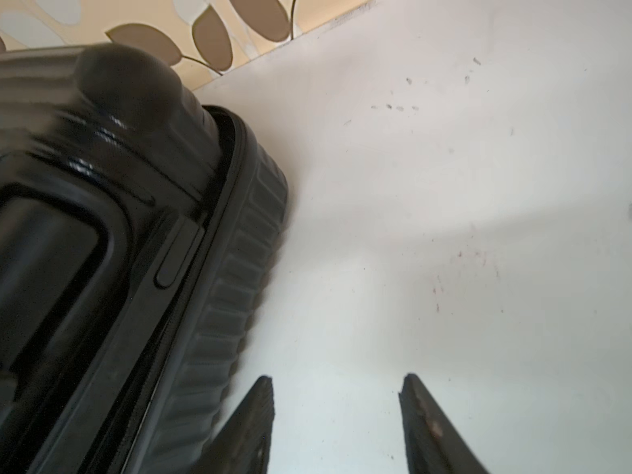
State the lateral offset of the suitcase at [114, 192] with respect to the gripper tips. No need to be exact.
Left: 13 cm
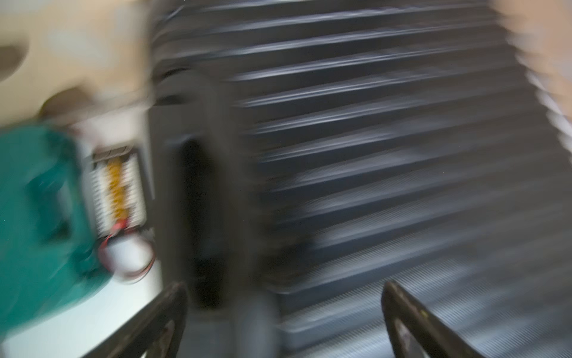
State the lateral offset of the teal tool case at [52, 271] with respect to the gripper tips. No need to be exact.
Left: 28 cm
